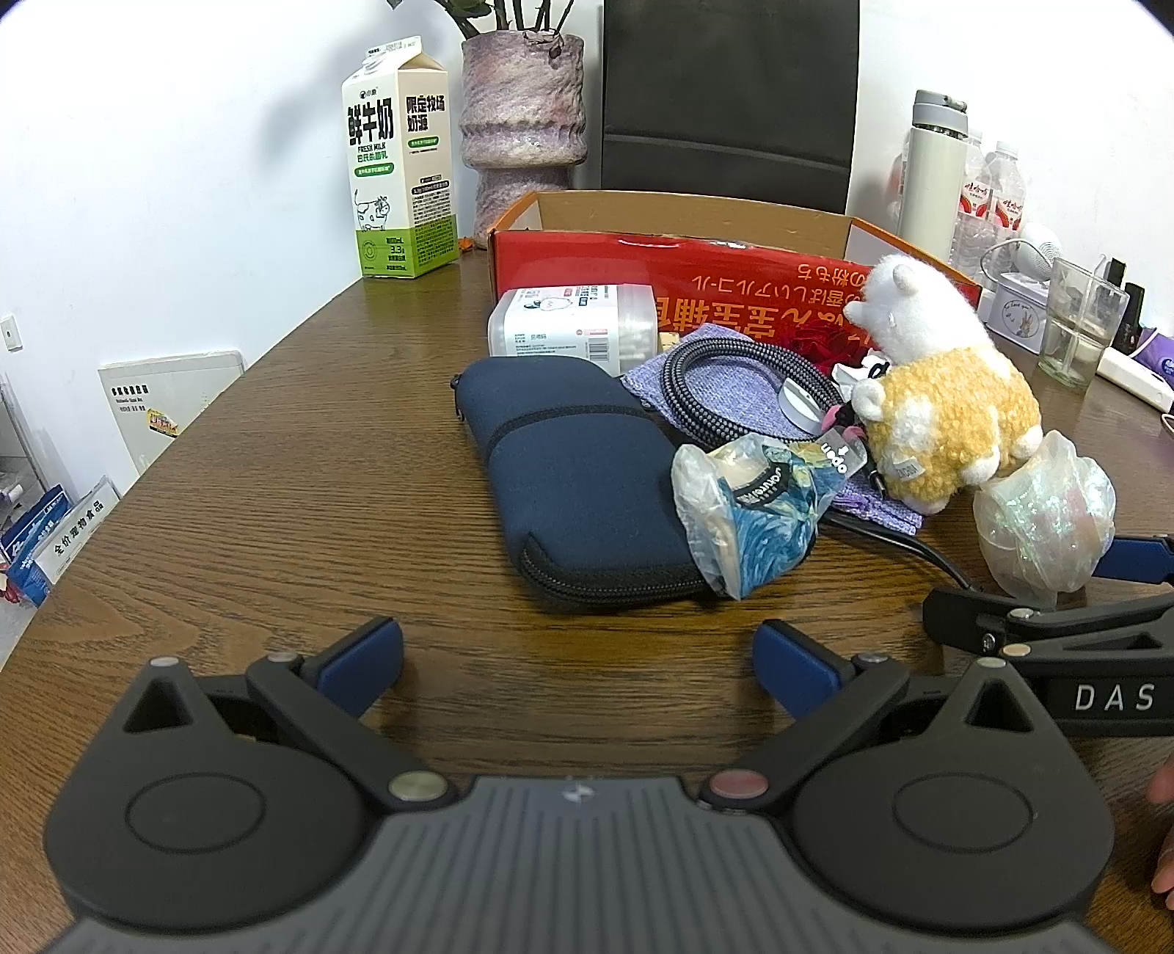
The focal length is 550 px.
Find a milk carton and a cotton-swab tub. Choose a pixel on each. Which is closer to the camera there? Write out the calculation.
Milk carton: at (400, 162), depth ≈ 39.0 cm
Cotton-swab tub: at (573, 323), depth ≈ 25.2 cm
Depths: 25.2 < 39.0
Closer to the camera: cotton-swab tub
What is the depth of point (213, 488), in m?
0.217
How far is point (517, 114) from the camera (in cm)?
42.7
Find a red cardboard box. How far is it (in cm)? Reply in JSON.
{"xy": [734, 279], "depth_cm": 28.9}
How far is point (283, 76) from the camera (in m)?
0.484
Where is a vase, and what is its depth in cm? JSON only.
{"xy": [522, 125], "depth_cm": 43.6}
